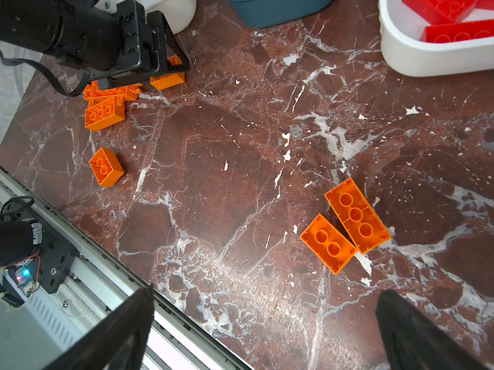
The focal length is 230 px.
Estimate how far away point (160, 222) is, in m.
0.32
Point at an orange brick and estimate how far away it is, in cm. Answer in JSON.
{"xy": [359, 218], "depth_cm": 22.5}
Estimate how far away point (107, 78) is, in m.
0.27
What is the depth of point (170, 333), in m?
0.29
